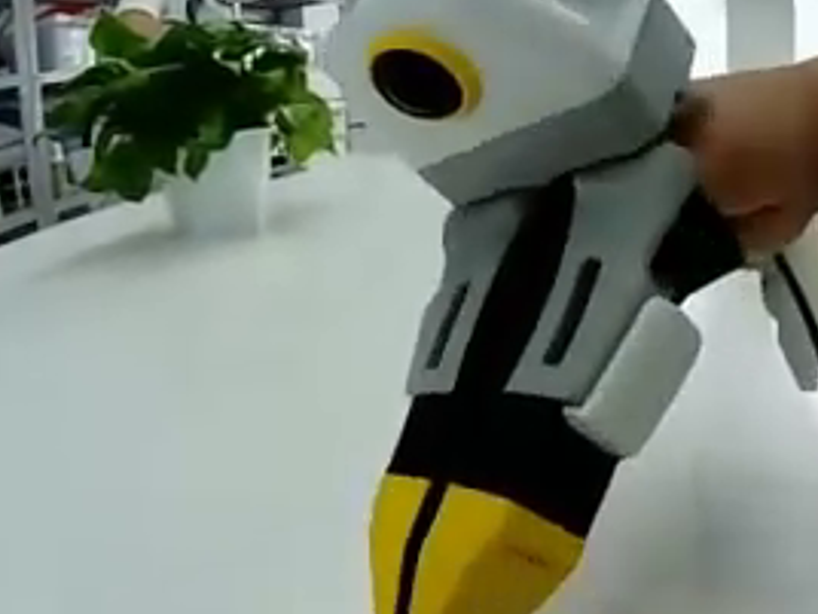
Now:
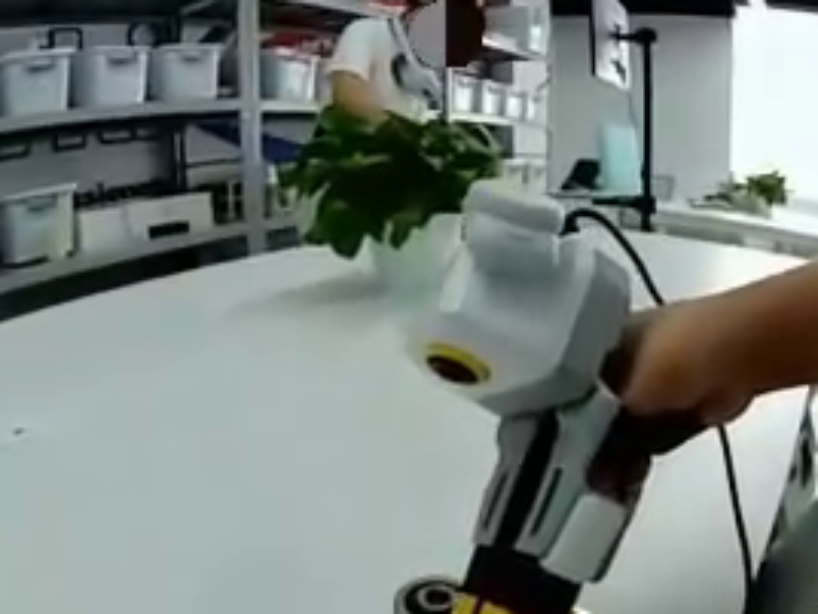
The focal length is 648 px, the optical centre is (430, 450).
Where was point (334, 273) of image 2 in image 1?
[126, 229]
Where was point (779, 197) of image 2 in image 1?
hidden
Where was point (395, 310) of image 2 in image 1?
[200, 248]
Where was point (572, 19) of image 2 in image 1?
out of view
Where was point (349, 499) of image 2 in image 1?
[170, 525]
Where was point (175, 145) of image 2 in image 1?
out of view
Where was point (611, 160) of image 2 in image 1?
hidden
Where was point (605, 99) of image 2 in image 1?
hidden
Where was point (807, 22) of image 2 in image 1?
out of view
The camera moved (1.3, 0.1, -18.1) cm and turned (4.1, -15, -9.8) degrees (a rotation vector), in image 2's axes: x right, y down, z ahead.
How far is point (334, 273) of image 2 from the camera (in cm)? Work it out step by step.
Same point in image 1: (126, 229)
Lens distortion: too large to triangulate
Depth by eye ≈ 117.0 cm
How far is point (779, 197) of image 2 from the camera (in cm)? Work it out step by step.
Same point in image 1: hidden, so can't triangulate
Depth by eye ≈ 396.1 cm
